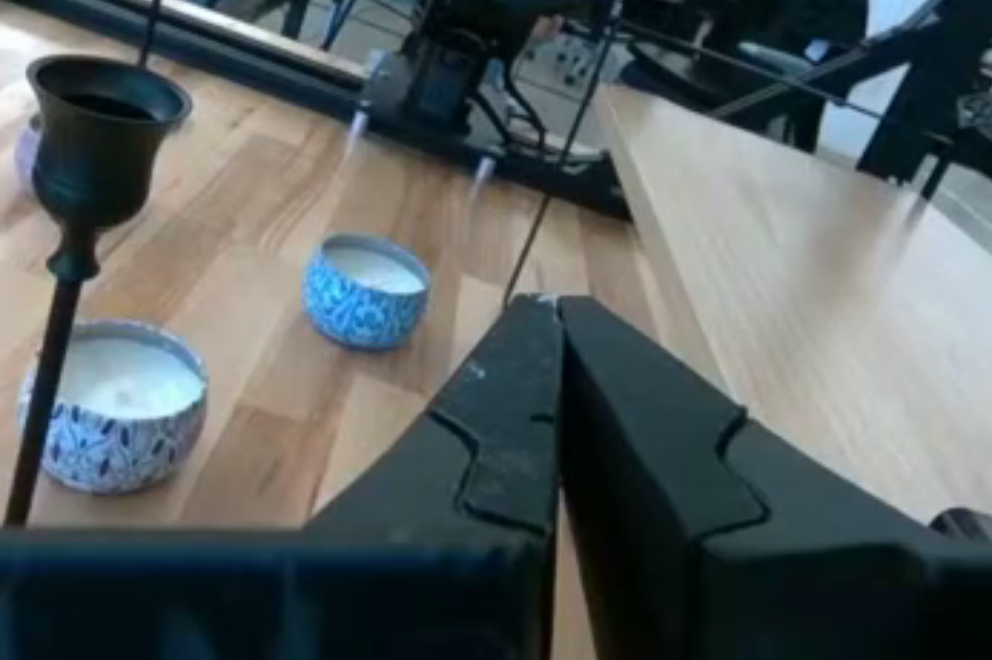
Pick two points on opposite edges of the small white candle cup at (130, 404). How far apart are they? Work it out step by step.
Physical size ≈ 6.3 cm
Opposite edges: (111, 491), (149, 326)
Size in pixels = √((149 − 111)² + (491 − 326)²) = 169 px
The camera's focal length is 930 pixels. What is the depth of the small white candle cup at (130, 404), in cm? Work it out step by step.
Depth = focal length × physical size ÷ size in pixels = 930 × 6.3 ÷ 169 = 34.7 cm
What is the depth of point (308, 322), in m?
0.467
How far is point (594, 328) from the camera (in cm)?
9.4
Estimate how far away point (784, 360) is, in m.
0.242
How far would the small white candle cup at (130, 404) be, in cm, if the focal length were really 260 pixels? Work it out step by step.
Depth = focal length × physical size ÷ size in pixels = 260 × 6.3 ÷ 169 = 9.7 cm
